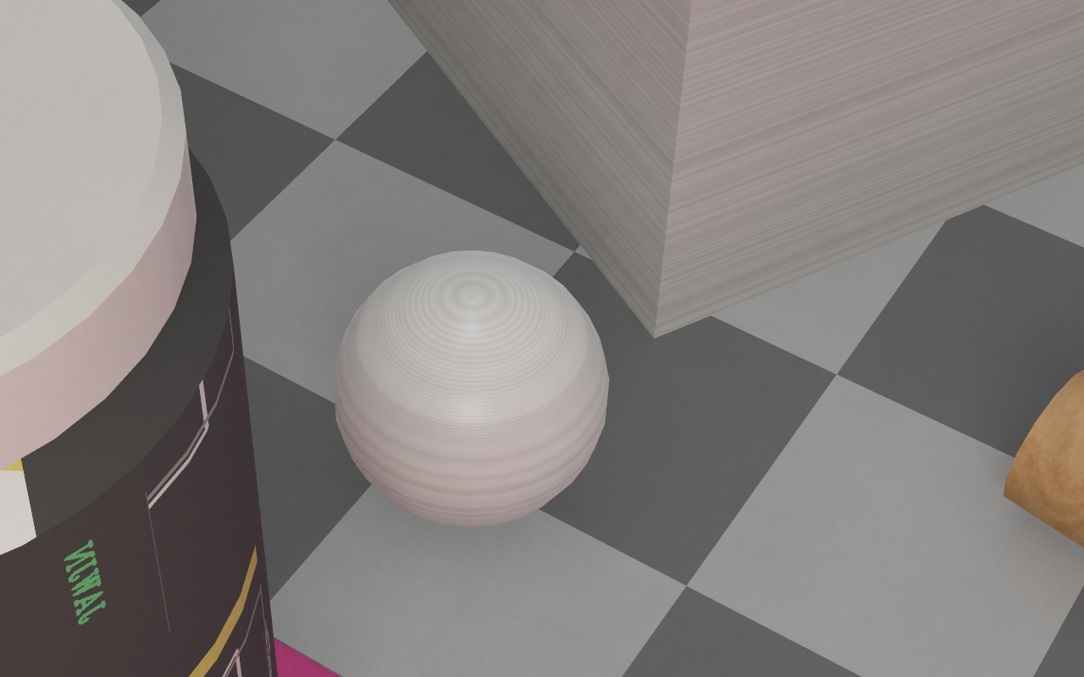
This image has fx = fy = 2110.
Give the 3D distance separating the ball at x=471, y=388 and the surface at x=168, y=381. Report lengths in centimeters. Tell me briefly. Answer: Looks like 11.3 cm.
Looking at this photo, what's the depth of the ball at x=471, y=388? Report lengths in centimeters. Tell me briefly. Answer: Approximately 30.7 cm.
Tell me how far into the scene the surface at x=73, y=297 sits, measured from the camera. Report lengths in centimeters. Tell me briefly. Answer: Estimated at 17.9 cm.
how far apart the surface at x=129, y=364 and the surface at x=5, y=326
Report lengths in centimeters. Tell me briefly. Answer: Best guess: 1.6 cm.
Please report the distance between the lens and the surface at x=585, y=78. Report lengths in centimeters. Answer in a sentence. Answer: It's 35.2 cm away.
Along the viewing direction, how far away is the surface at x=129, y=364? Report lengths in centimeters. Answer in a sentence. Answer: I'd estimate 19.0 cm.
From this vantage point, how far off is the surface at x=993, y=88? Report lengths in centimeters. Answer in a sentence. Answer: I'd say 36.6 cm.
